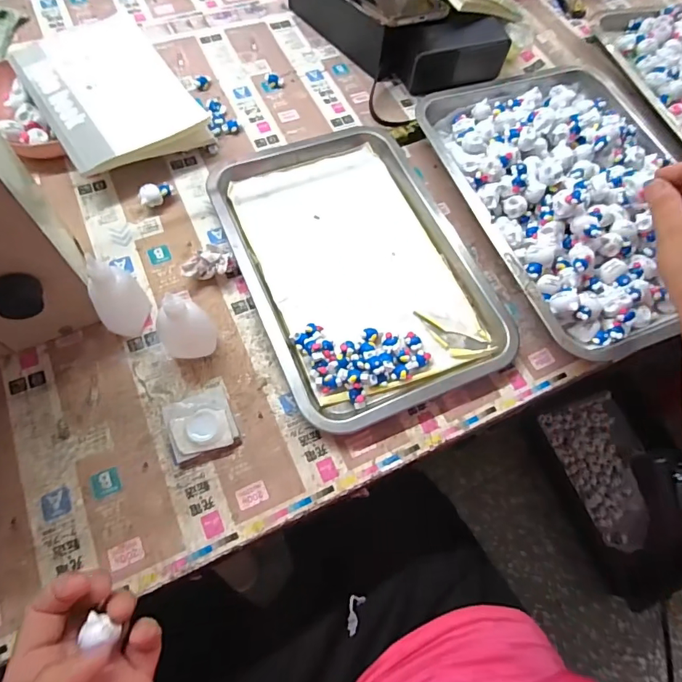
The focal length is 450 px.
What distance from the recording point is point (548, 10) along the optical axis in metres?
0.636

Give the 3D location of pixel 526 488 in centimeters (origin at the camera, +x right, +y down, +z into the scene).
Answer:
(45.4, 36.0, 109.8)

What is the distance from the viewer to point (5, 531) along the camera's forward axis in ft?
1.093

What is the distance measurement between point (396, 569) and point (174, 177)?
0.473 meters

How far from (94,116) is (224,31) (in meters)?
0.251

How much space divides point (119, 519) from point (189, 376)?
120mm

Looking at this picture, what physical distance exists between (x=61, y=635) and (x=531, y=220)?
0.512m

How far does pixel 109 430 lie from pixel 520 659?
1.314ft

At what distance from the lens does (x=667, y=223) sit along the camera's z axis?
0.347 meters

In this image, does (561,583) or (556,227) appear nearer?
(556,227)

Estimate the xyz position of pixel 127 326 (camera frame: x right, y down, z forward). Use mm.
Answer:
(-183, -13, 386)

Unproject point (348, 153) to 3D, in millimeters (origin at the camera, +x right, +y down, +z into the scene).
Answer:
(8, -214, 512)

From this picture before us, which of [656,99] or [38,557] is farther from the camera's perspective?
[656,99]

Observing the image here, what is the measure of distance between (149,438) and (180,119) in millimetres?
327

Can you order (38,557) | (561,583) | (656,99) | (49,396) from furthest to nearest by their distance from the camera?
(561,583) > (656,99) > (49,396) > (38,557)

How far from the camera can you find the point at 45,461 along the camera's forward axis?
0.352 m

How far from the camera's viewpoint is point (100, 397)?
376 millimetres

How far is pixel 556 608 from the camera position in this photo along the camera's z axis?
1.022 m

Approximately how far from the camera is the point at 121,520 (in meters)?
0.339

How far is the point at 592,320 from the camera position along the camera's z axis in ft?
1.367

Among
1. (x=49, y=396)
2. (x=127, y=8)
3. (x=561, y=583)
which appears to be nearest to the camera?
(x=49, y=396)

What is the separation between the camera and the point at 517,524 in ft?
3.540

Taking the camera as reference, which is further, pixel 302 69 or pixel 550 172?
pixel 302 69
